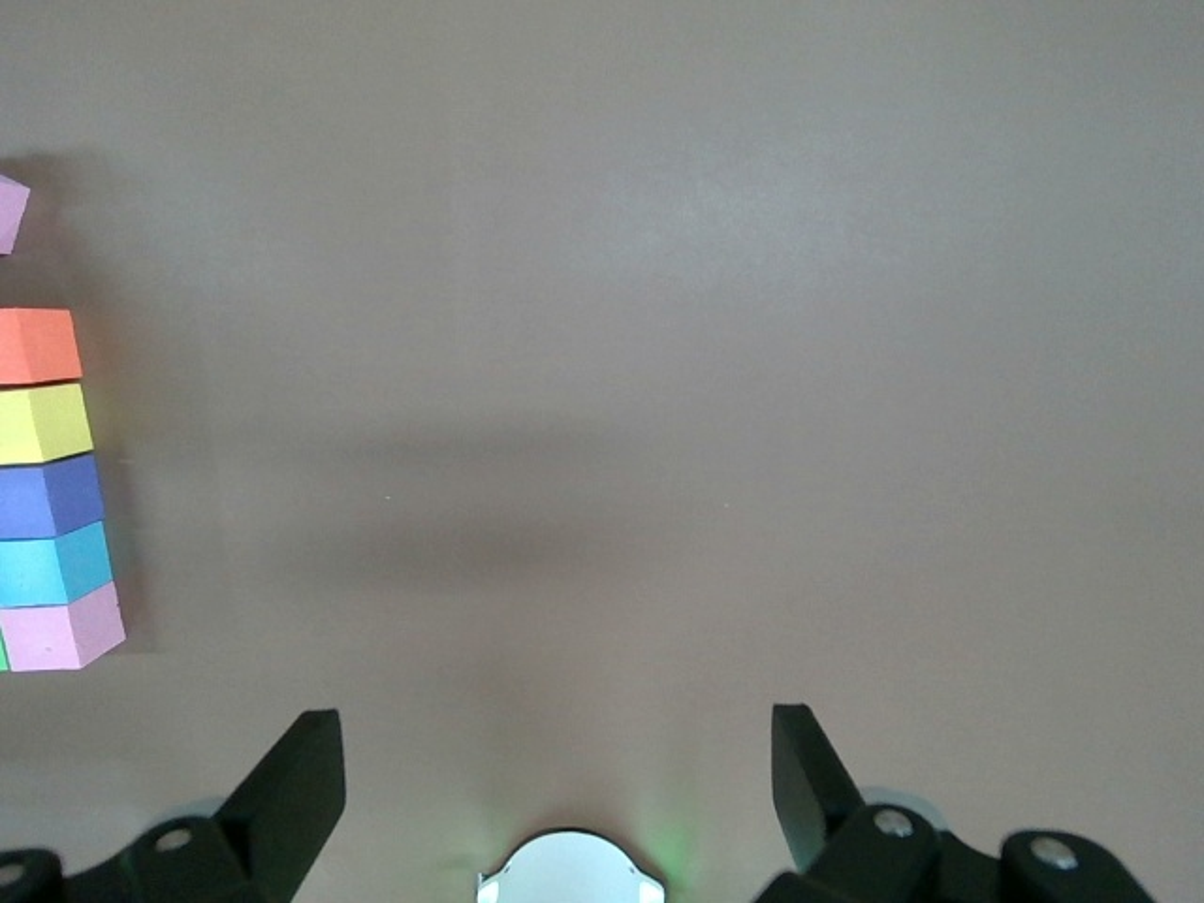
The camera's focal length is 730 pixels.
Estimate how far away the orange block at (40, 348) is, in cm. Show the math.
Real size ≈ 6.1 cm
Edges: (40, 309), (40, 382)
Apparent size = 382 - 309 = 73 px
Depth = focal length × real size / apparent size = 730 × 6.1 / 73 = 61.0 cm
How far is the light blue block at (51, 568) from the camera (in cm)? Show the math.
Real size ≈ 5.8 cm
Edges: (46, 540), (59, 604)
Apparent size = √((59 - 46)² + (604 - 540)²) = 65 px
Depth = focal length × real size / apparent size = 730 × 5.8 / 65 = 65.1 cm
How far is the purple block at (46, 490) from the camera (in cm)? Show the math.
Real size ≈ 6.2 cm
Edges: (43, 464), (54, 537)
Apparent size = √((54 - 43)² + (537 - 464)²) = 74 px
Depth = focal length × real size / apparent size = 730 × 6.2 / 74 = 61.2 cm
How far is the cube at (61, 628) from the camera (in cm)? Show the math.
Real size ≈ 5.8 cm
Edges: (56, 606), (72, 668)
Apparent size = √((72 - 56)² + (668 - 606)²) = 64 px
Depth = focal length × real size / apparent size = 730 × 5.8 / 64 = 66.2 cm
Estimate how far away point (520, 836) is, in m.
0.731
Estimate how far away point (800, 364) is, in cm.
63.2
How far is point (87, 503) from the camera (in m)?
0.650
